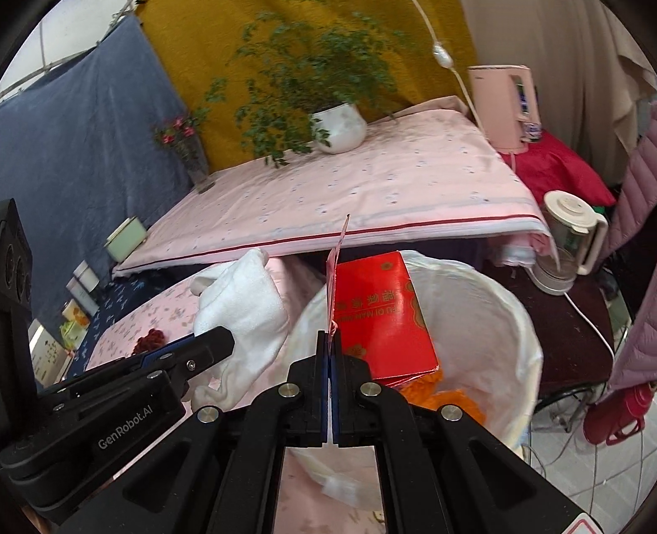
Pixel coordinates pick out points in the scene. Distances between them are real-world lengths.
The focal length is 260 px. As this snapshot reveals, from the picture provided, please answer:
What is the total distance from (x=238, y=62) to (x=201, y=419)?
3.611ft

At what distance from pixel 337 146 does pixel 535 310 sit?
65.9 cm

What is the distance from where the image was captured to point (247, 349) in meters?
0.14

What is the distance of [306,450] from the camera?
169 mm

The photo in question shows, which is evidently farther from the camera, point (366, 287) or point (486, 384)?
point (486, 384)

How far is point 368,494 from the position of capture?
0.416 ft

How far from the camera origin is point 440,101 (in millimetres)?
682

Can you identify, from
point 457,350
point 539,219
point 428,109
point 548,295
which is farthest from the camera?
point 428,109

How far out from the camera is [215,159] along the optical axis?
115.4 cm

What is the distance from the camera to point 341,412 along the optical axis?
7.2 cm

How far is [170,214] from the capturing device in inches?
40.07

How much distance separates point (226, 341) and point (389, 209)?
11.76 inches

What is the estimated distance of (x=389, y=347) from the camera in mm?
132

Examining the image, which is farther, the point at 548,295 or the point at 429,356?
the point at 548,295

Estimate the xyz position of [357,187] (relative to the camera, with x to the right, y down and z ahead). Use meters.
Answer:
(0.055, -0.149, 0.467)

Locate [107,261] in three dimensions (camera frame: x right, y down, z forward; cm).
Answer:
(-99.6, -3.7, 84.7)

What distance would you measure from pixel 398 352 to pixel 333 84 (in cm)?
60.3

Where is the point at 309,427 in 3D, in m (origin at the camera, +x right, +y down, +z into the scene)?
(-0.006, 0.047, 0.065)

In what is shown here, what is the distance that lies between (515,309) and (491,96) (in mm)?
578

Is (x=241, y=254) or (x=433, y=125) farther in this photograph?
(x=433, y=125)

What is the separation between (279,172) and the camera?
29.55 inches

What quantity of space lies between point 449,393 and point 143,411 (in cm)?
34.5

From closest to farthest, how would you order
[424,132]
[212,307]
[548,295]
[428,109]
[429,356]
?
[429,356] < [212,307] < [548,295] < [424,132] < [428,109]
